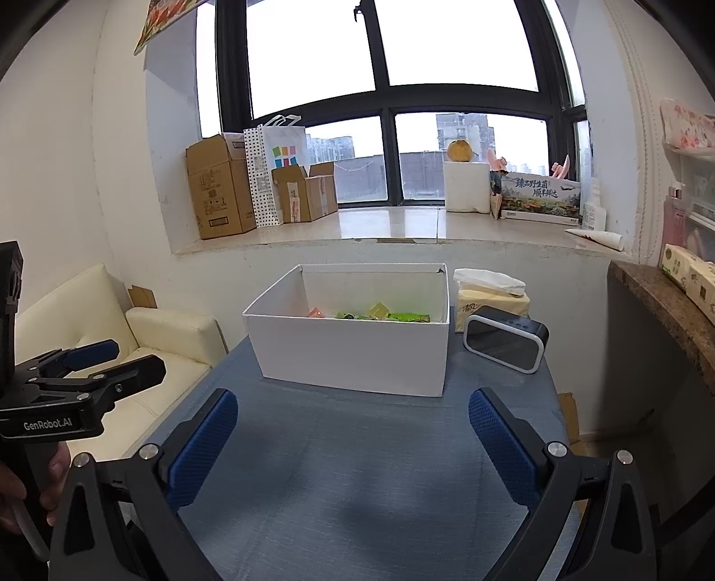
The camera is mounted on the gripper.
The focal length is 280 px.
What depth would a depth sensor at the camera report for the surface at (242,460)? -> approx. 10.9 inches
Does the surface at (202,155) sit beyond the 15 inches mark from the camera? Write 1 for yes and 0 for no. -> 1
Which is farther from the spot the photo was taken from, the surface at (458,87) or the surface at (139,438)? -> the surface at (458,87)
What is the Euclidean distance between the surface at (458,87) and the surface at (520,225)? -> approx. 24.7 inches
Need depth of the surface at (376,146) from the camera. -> approx. 42.5 inches
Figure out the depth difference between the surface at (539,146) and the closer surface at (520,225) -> approx. 6.5 inches
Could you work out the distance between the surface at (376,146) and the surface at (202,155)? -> approx. 27.5 inches
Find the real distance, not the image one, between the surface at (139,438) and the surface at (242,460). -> approx. 24.2 inches
